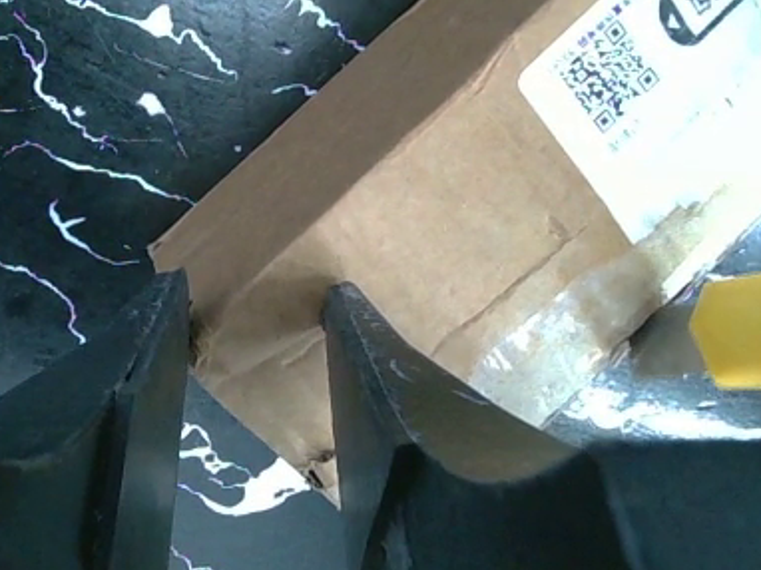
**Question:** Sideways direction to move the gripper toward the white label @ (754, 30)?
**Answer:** Right.

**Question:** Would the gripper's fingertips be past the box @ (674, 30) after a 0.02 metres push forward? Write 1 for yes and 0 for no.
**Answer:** 0

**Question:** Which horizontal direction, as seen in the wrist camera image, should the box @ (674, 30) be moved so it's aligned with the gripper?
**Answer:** Left.

